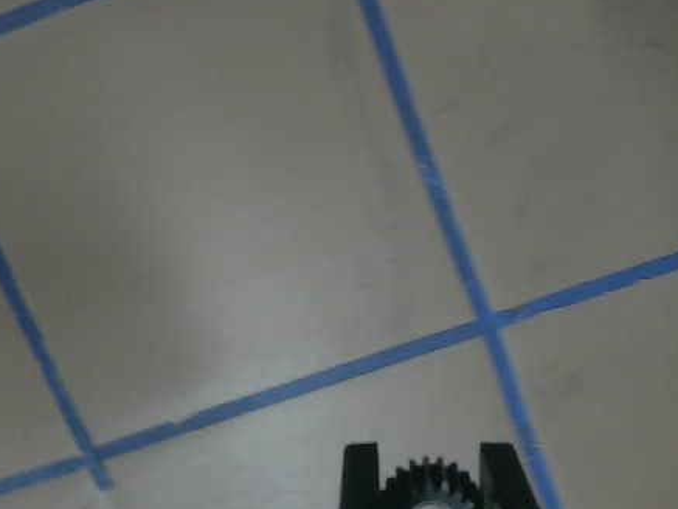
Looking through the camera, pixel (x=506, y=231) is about 389 millimeters away.
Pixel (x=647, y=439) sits 411 millimeters from the camera.
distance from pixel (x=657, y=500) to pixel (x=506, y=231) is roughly 185 millimeters
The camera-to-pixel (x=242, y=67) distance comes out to 379 millimeters.
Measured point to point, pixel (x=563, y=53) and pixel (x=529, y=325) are 148 millimeters apart.
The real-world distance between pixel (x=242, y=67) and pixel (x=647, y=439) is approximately 308 millimeters.
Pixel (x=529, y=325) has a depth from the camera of 400 millimeters.
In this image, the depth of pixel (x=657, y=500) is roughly 419 millimeters.
